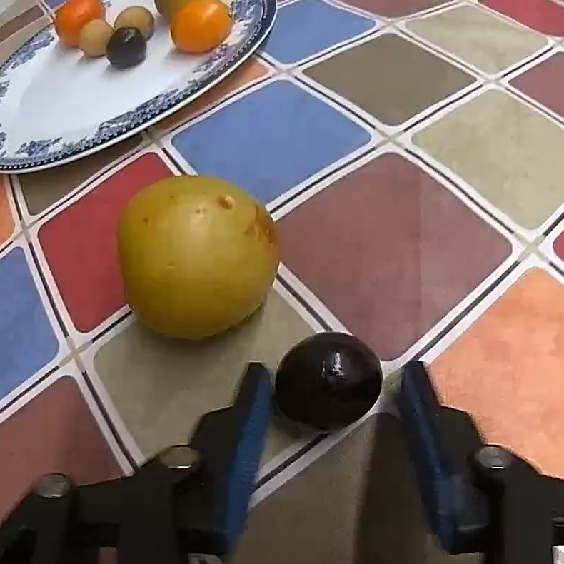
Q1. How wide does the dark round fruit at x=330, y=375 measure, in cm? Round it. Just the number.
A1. 3

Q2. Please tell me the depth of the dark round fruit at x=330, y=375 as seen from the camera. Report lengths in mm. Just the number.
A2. 108

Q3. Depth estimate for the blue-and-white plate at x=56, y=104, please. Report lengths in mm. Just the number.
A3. 216

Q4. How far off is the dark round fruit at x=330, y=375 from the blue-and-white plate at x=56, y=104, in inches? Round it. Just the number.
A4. 9

